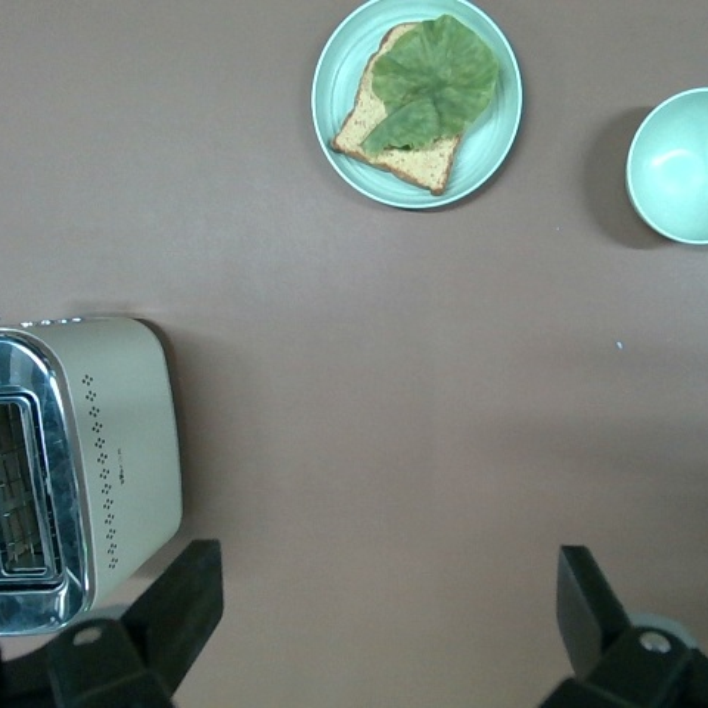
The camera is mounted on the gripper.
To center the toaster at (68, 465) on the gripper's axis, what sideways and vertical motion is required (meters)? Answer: Go 0.269 m to the left and 0.044 m down.
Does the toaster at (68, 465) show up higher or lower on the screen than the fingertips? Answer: The toaster at (68, 465) is higher in the image.
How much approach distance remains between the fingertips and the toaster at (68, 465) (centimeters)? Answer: 27.4 cm in the pointing direction.
